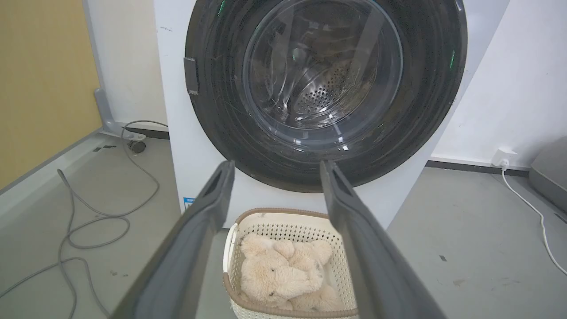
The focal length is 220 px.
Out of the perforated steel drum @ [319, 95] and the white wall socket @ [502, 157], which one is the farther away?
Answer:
The white wall socket
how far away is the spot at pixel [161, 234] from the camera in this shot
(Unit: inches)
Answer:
25.4 inches
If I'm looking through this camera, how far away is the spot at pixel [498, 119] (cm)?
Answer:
103.7 centimetres
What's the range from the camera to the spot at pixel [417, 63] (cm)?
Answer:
38.6 centimetres
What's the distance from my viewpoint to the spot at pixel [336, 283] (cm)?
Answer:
54.1 centimetres
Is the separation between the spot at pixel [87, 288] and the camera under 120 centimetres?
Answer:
Yes
